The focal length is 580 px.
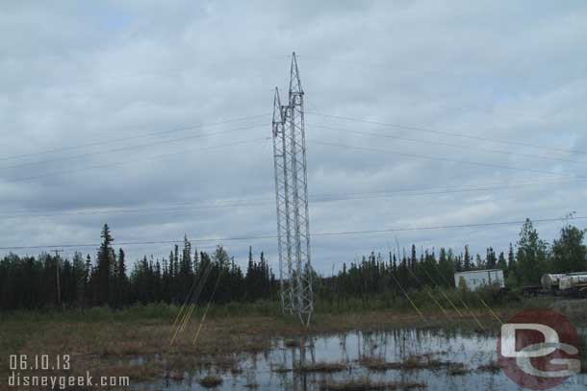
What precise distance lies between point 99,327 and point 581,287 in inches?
1361

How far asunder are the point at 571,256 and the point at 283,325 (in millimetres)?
39945

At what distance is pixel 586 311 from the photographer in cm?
3341

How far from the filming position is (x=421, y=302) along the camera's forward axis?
148 feet

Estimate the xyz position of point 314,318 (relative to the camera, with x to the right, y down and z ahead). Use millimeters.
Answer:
(1265, 7533, 35375)

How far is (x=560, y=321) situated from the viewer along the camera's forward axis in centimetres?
2575

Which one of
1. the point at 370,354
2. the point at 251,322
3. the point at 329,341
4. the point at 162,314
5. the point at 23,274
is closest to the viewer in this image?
the point at 370,354

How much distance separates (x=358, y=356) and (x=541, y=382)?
22.7 ft

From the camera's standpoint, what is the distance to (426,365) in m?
18.6

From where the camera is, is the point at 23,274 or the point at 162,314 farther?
the point at 23,274

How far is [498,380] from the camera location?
16.0m

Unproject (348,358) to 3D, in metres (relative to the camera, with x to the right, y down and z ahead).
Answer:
(1.96, 5.80, 20.50)

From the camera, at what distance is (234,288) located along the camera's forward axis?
66062 millimetres

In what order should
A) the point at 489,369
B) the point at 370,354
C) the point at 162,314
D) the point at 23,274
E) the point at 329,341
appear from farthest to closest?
the point at 23,274
the point at 162,314
the point at 329,341
the point at 370,354
the point at 489,369

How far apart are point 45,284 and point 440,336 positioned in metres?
50.9

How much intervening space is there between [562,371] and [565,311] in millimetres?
18773

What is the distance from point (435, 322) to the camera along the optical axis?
34.9 meters

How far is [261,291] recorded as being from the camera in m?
68.2

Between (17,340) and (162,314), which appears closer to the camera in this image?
(17,340)

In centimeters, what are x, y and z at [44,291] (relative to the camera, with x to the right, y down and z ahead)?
(-2758, 1067, 6412)

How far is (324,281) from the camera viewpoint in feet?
230

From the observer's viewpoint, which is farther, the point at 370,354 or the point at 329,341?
the point at 329,341

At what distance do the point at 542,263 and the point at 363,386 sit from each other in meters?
56.1
